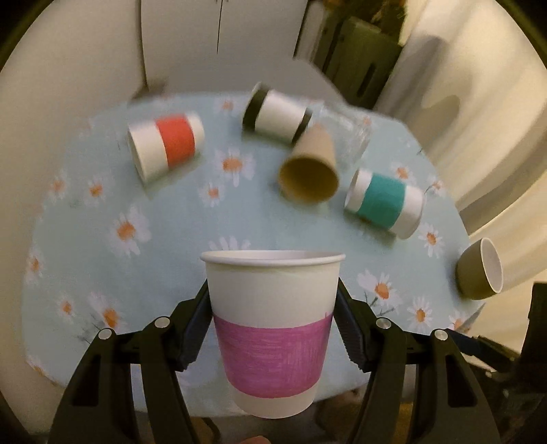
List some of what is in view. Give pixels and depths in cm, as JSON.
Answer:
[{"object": "purple-banded paper cup", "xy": [273, 328], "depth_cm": 7.5}]

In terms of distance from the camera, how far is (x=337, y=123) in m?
0.261

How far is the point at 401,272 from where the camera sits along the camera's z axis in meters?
0.239

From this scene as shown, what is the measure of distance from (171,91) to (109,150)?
28.3cm

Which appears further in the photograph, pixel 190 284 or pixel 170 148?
pixel 170 148

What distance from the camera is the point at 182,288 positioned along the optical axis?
189mm

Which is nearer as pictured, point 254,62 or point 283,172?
point 283,172

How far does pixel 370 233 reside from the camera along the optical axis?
0.849 feet

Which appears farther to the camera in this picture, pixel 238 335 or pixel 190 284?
pixel 190 284

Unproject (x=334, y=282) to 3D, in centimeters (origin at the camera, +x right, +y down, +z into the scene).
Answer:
(2.7, 2.4, 8.9)

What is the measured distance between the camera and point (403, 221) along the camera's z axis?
217 millimetres

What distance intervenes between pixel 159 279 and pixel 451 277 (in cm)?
41.2

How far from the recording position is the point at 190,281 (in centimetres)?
19.3

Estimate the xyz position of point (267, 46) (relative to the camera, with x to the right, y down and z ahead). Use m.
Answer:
(-0.049, -1.166, 0.979)

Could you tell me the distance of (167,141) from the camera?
0.206 m

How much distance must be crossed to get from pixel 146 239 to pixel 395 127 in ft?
1.857

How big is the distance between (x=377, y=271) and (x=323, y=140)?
0.578ft

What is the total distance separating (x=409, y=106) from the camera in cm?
71.5
